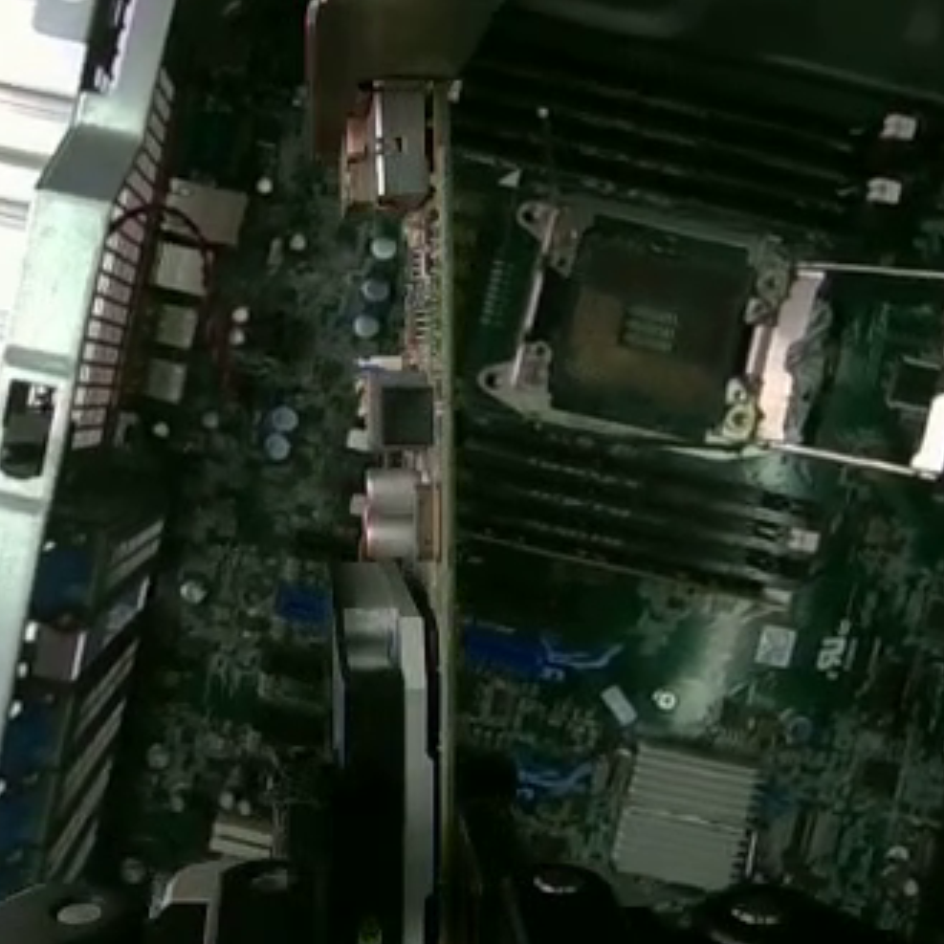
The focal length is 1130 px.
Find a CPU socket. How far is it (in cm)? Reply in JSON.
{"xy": [649, 311], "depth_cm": 37.6}
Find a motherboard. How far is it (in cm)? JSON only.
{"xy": [730, 578], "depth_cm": 37.9}
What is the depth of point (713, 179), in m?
0.373
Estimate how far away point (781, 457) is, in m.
0.378
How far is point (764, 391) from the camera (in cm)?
37.0
